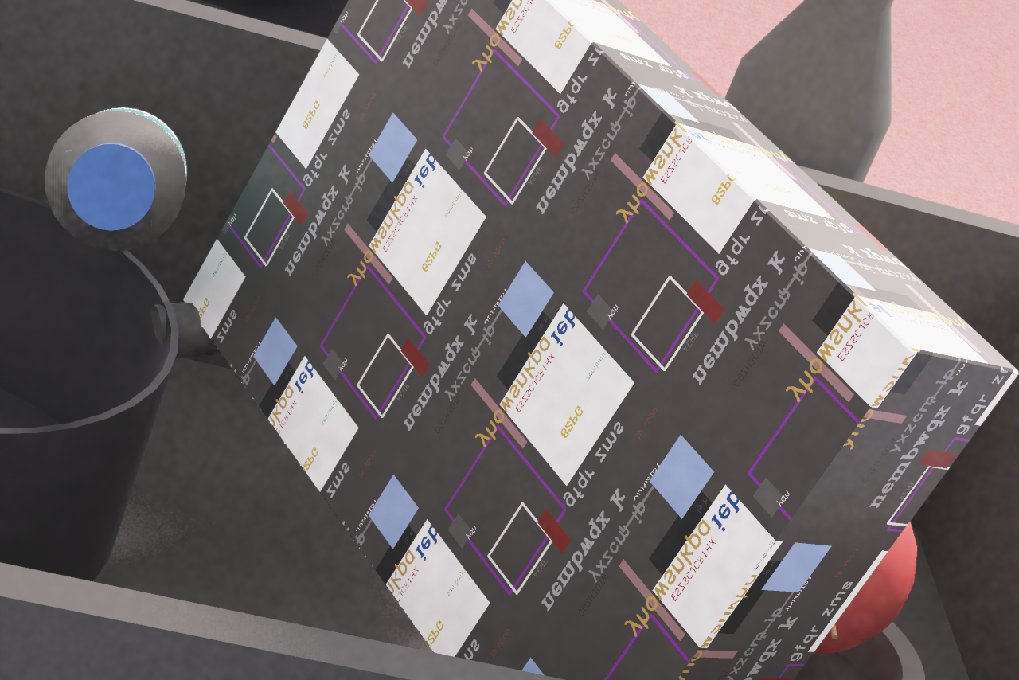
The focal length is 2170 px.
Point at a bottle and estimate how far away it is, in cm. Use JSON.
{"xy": [116, 178], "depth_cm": 75.4}
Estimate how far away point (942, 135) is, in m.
4.00
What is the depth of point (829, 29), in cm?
98.0
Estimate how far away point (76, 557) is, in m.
0.82
